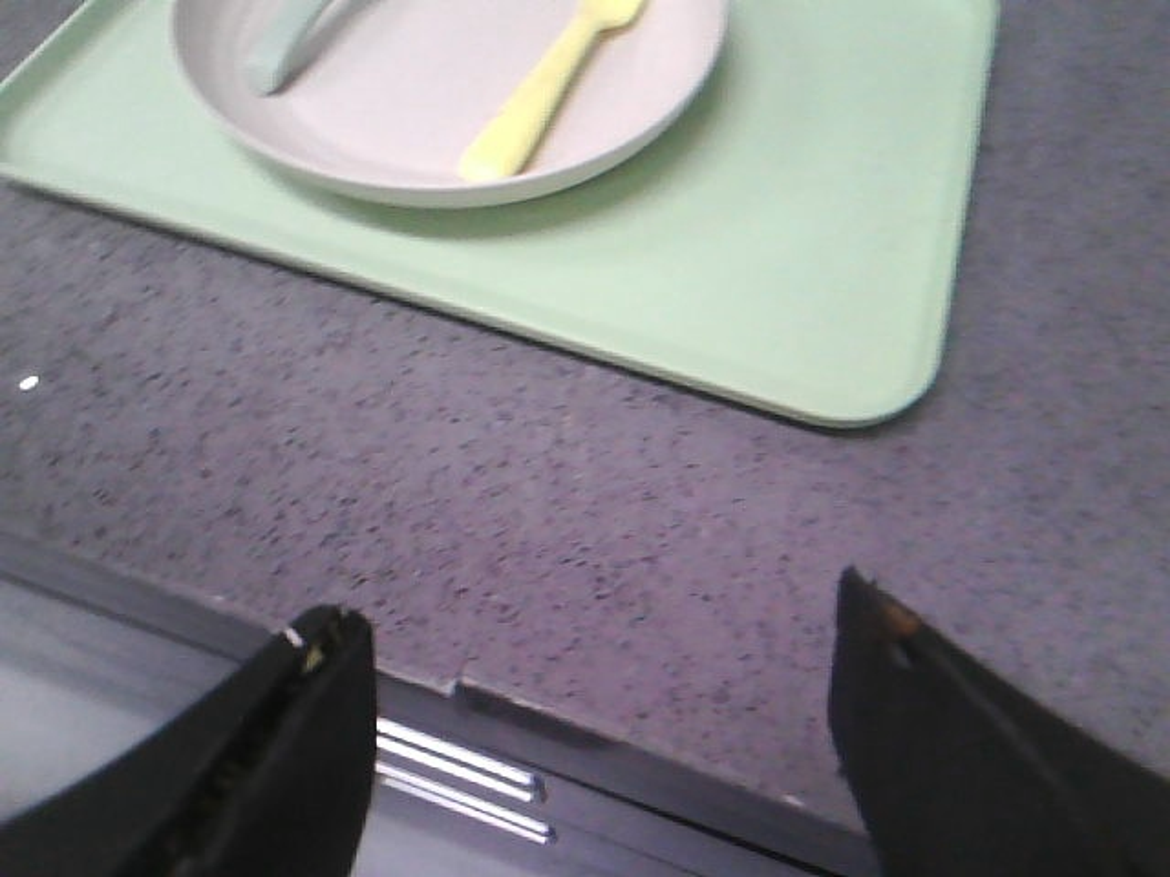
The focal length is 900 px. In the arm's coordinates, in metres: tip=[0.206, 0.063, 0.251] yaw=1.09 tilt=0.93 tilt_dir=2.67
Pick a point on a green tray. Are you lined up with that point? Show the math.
Green tray: at (761, 264)
Spot straight below the gripper: (612, 839)
Error right in the image ≈ 0.062 m
Error up in the image ≈ 0.191 m
Image right, in the arm's axes = (cos(yaw), sin(yaw)) = (cos(1.09), sin(1.09)) = (0.462, 0.887)
Image up, in the arm's axes = (-sin(yaw), cos(yaw)) = (-0.887, 0.462)
Move = error right × image right + error up × image up = 0.062 × (0.462, 0.887) + 0.191 × (-0.887, 0.462) = (-0.141, 0.143) m
Target = tip + move = (0.206, 0.063) + (-0.141, 0.143) = (0.065, 0.206) m
Distance to move = √((-0.141)² + 0.143²) = 0.201 m
Lined up (within 0.02 m)? 0.201 ≥ 0.02, so no
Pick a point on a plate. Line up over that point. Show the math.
Plate: at (404, 81)
Spot straight below the gripper: (612, 839)
Error right in the image ≈ -0.077 m
Error up in the image ≈ 0.289 m
Image right, in the arm's axes = (cos(yaw), sin(yaw)) = (cos(1.09), sin(1.09)) = (0.462, 0.887)
Image up, in the arm's axes = (-sin(yaw), cos(yaw)) = (-0.887, 0.462)
Move = error right × image right + error up × image up = -0.077 × (0.462, 0.887) + 0.289 × (-0.887, 0.462) = (-0.292, 0.065) m
Target = tip + move = (0.206, 0.063) + (-0.292, 0.065) = (-0.086, 0.128) m
Distance to move = √((-0.292)² + 0.065²) = 0.299 m
Lined up before moving (within 0.02 m)? 0.299 ≥ 0.02, so no
